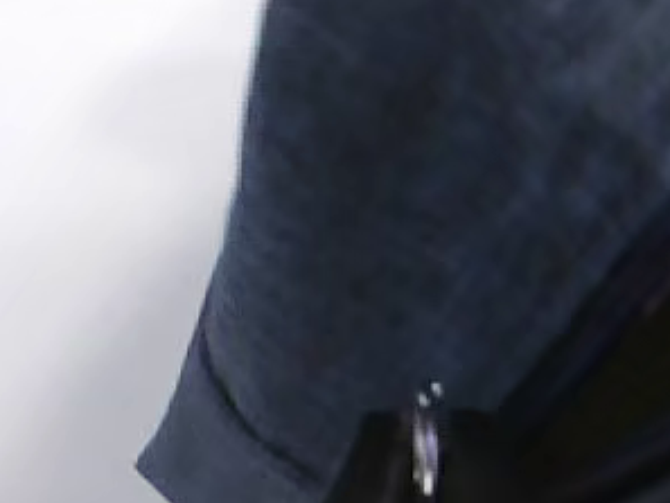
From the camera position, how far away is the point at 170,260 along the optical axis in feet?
1.13

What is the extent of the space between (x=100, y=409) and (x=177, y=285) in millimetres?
45

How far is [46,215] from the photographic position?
363 mm

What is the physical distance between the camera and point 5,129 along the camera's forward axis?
0.39 metres

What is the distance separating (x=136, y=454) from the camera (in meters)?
0.30

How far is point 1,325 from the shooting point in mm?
336

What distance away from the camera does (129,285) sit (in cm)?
34.0

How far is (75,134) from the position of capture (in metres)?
0.39

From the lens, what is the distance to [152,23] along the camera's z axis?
0.42m

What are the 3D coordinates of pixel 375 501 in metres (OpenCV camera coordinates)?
(0.004, 0.022, 0.097)

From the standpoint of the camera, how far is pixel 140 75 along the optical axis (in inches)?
15.86

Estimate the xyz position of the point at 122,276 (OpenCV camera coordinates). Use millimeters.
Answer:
(-64, 8, 343)

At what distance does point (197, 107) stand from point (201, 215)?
5.2 centimetres

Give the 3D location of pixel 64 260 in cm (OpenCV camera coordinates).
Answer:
(-8.3, 0.3, 35.0)
